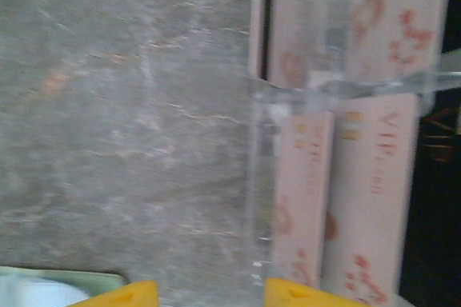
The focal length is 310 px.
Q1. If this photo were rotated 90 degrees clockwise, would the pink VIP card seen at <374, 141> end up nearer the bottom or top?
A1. Bottom.

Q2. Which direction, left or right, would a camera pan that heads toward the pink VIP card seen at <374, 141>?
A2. Right.

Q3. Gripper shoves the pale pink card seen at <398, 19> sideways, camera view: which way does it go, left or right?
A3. Right.

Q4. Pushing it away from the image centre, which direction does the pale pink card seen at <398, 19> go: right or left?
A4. Right.

